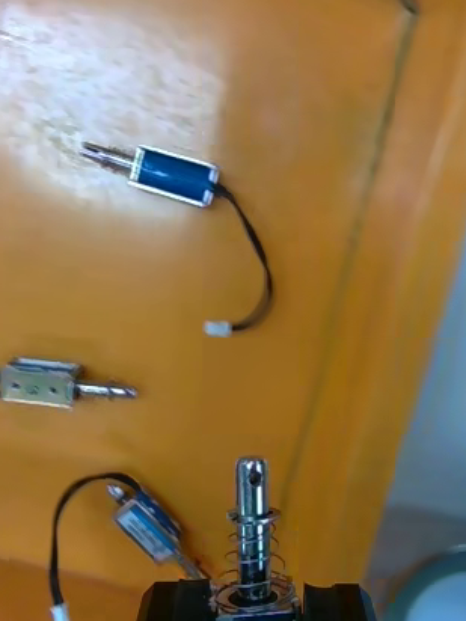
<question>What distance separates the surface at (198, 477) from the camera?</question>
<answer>25.6 centimeters.</answer>
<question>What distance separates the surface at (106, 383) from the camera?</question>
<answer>25.1 centimeters.</answer>
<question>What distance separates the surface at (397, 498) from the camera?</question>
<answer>25.4 centimeters.</answer>
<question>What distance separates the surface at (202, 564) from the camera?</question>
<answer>26.2 centimeters.</answer>
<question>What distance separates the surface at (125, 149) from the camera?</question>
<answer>23.5 centimeters.</answer>
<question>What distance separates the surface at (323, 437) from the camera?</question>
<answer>22.3 centimeters.</answer>
